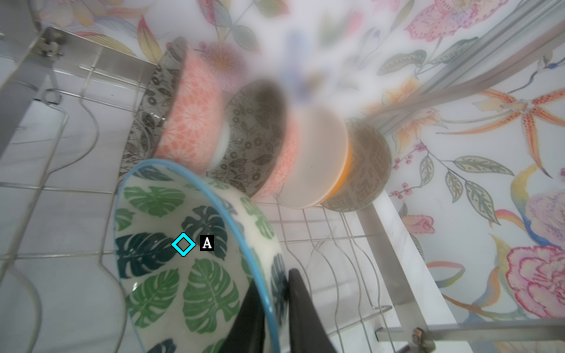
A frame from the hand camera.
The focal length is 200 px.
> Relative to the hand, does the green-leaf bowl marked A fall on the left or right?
left
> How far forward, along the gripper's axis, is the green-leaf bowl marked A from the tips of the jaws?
approximately 0.038 meters
